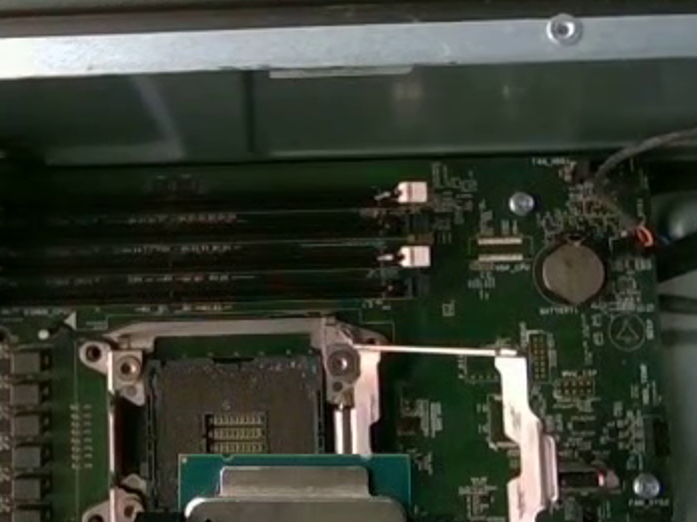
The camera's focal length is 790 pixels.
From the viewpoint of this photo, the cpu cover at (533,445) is 9in away.
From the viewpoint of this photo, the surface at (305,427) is 10in away.
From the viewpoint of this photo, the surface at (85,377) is 10in away.
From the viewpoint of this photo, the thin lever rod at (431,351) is 11in away.
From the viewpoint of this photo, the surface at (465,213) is 11in away.
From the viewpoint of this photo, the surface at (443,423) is 11in away.
